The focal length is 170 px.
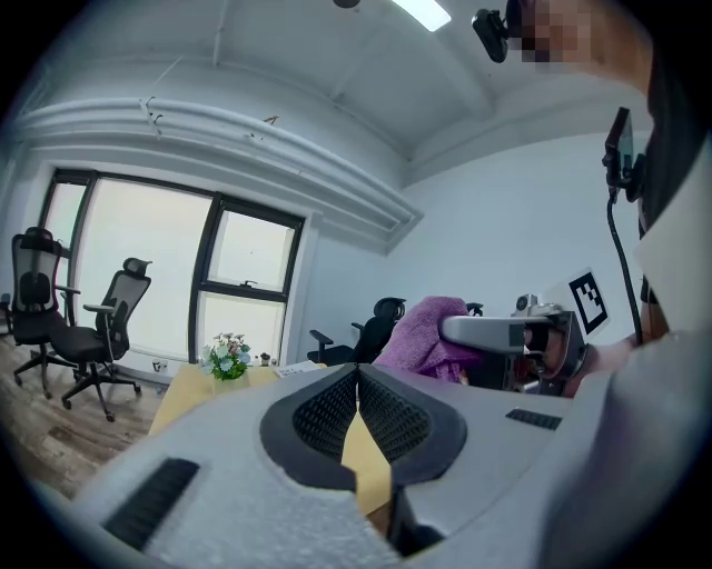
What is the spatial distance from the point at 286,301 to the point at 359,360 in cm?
100.4

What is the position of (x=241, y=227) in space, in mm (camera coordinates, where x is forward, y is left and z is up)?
(1470, 1159, 556)

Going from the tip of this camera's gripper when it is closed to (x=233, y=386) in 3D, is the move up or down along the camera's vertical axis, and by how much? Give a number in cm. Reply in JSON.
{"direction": "down", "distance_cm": 24.1}

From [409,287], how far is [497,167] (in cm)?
142.8

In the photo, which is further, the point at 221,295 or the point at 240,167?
the point at 221,295

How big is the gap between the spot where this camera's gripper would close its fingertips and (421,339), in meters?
0.054

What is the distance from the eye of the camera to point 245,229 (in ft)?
4.898

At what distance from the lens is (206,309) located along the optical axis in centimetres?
132.9

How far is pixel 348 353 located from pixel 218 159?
221.6 cm

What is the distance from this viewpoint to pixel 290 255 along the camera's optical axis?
1.722 m

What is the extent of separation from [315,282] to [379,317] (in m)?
0.773

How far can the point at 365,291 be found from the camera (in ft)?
6.368

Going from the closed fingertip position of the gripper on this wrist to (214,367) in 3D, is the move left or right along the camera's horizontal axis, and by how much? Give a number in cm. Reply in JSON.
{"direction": "left", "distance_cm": 38.6}

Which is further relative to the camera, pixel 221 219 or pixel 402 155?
pixel 402 155

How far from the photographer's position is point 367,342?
3.791 feet

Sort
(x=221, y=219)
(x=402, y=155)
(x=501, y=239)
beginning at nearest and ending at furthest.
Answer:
(x=501, y=239)
(x=221, y=219)
(x=402, y=155)

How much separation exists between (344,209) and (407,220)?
753mm

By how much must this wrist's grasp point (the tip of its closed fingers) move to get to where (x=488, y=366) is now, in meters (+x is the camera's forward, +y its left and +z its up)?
(0.031, -0.133, -0.036)

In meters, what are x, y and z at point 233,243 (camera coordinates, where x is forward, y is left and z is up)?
(1.441, 1.231, 0.381)

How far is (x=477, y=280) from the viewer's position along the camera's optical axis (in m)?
1.152

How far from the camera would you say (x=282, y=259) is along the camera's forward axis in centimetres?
172.6

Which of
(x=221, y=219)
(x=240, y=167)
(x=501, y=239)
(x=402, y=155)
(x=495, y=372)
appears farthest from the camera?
(x=402, y=155)

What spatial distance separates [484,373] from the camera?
14.3cm

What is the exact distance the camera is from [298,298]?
1.519 m

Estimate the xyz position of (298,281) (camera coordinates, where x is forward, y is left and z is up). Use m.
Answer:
(1.512, 0.536, 0.003)

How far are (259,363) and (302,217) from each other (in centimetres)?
163.8

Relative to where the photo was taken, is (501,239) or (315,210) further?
(315,210)
